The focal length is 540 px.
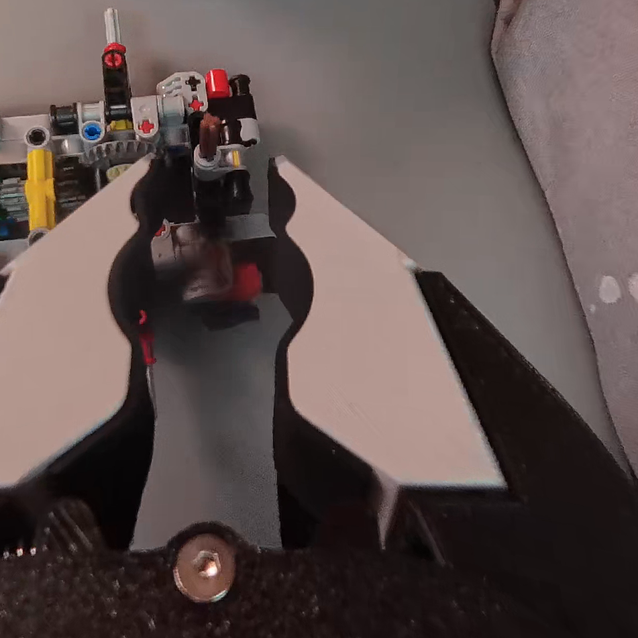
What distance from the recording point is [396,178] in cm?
19.6

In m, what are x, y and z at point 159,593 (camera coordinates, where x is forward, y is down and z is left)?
(0.053, 0.025, 0.015)

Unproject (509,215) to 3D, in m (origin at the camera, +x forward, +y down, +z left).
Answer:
(0.205, -0.039, -0.066)

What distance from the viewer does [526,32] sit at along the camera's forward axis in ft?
0.647

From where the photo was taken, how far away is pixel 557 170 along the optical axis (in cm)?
19.3

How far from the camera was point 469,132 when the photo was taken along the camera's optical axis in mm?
206

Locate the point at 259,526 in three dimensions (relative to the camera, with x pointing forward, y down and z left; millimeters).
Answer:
(171, 59, 19)

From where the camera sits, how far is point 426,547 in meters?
0.070

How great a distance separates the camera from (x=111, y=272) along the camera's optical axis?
3.53 inches

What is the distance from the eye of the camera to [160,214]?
0.396 feet

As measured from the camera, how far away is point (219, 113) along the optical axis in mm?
153

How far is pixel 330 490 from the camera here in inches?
3.10
